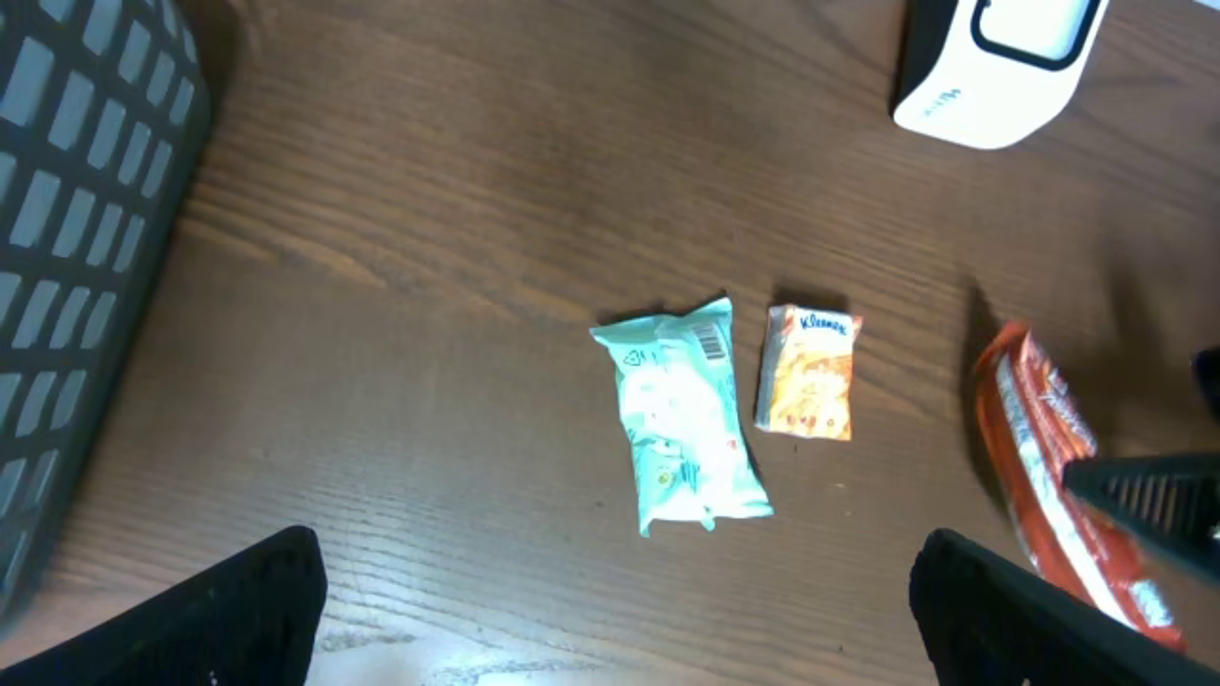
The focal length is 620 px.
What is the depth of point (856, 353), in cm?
39.1
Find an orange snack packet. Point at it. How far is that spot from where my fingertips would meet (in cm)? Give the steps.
Where the fingertips would meet: at (608, 563), depth ≈ 9.5 cm
Orange snack packet: at (803, 408), depth ≈ 34.8 cm
Ahead = object depth - fingertip depth = 34.8 - 9.5 = 25.3 cm
Right of the fingertips ≈ 10.7 cm
Down from the fingertips ≈ 0.2 cm
Distance = √(ahead² + right² + down²) = √(25.3² + 10.7² + 0.2²) = 27.5 cm
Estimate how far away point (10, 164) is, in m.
0.193
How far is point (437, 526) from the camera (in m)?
0.341
